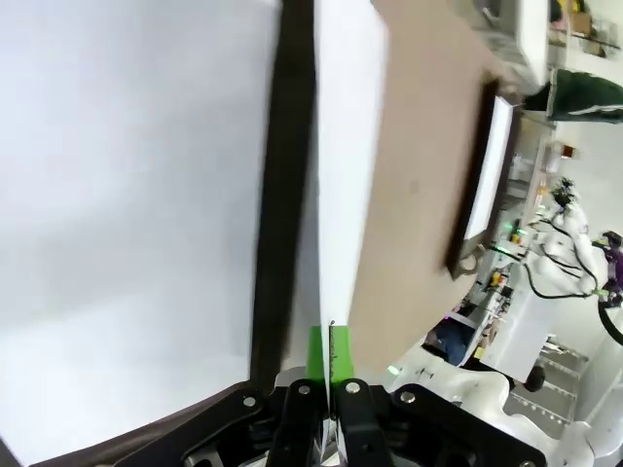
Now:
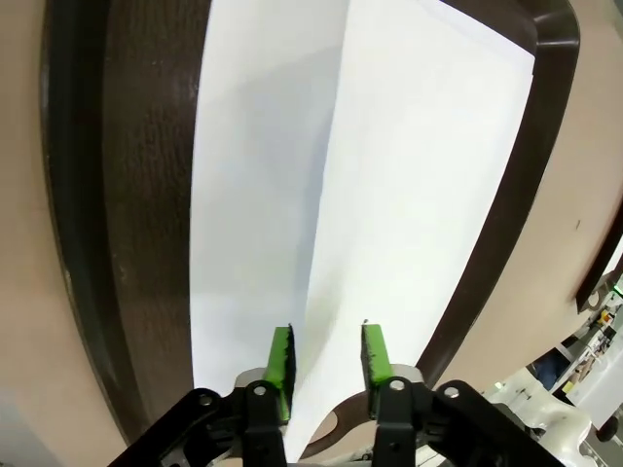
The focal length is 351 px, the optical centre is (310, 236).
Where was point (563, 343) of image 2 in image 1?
[461, 313]
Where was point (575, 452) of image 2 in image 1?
[500, 415]
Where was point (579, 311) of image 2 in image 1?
[454, 278]
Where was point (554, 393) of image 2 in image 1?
[467, 362]
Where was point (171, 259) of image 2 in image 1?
out of view
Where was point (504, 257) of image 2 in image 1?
[297, 232]
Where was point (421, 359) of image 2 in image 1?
[252, 368]
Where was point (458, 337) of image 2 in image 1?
[280, 335]
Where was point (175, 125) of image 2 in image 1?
out of view
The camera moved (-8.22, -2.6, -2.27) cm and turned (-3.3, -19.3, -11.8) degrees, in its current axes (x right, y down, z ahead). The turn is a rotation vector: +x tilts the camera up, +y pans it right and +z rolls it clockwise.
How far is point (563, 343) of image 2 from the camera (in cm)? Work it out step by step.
Same point in image 1: (461, 313)
Lens distortion: too large to triangulate
Estimated depth: about 200.8 cm
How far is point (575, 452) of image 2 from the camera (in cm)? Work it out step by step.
Same point in image 1: (500, 415)
Lens distortion: too large to triangulate
Estimated depth: about 58.6 cm
